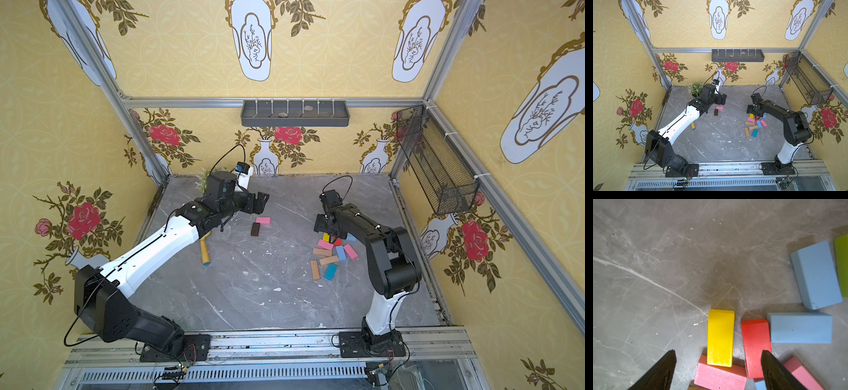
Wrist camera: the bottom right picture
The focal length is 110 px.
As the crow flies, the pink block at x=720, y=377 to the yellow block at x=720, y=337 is 2 inches.
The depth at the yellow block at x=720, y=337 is 5 inches.
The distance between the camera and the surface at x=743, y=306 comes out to 6 inches.
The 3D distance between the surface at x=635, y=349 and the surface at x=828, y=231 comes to 12 inches.
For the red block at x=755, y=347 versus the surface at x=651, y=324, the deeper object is the surface at x=651, y=324.
